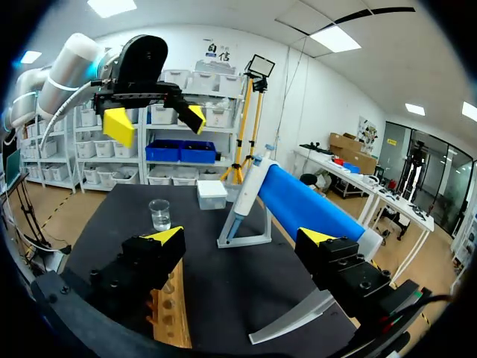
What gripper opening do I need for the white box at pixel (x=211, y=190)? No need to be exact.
0.11 metres.
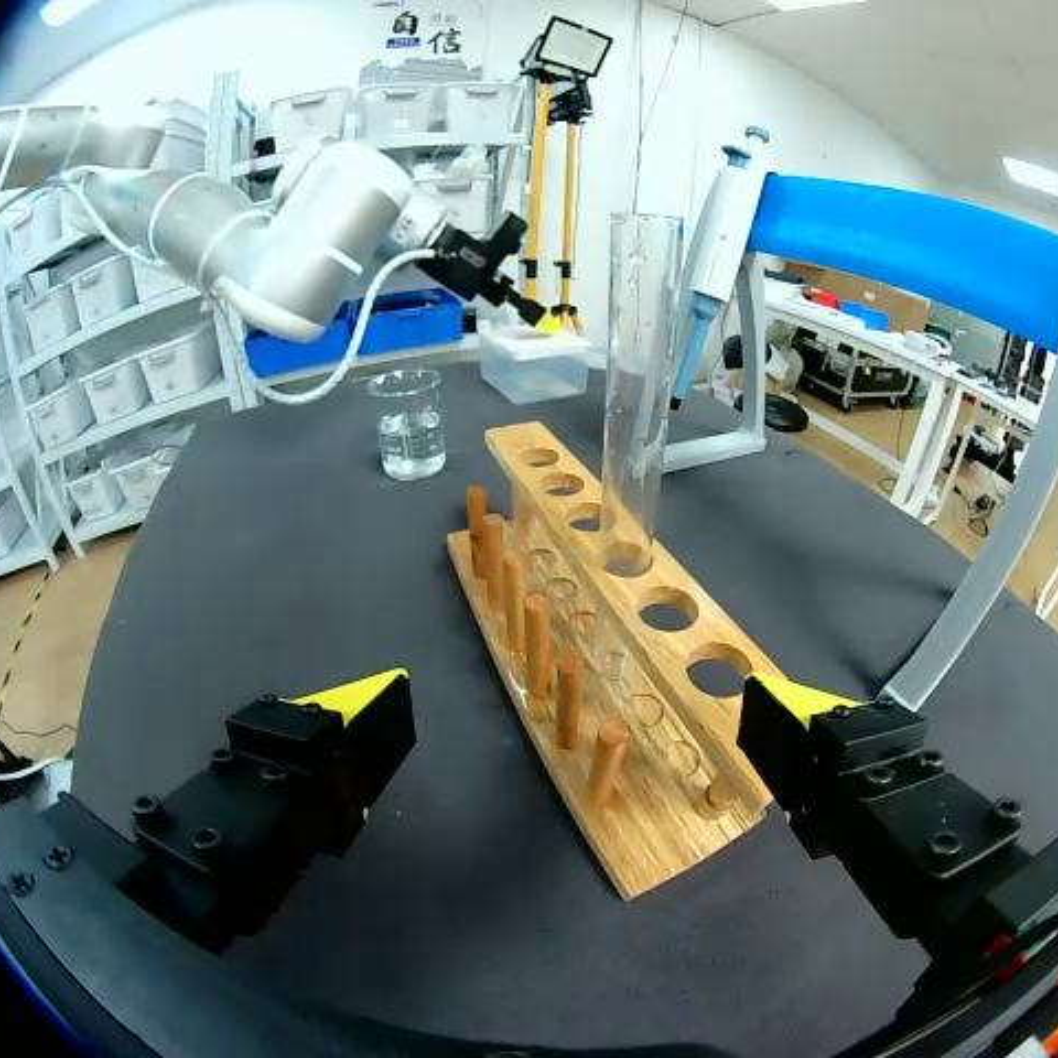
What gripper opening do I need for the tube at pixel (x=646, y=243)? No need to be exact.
0.02 metres.
